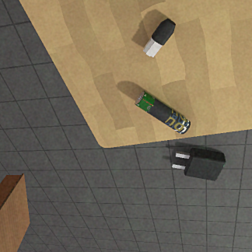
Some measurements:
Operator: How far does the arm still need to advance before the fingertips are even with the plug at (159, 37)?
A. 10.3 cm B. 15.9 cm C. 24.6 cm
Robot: B
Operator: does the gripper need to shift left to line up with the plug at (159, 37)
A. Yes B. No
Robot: B
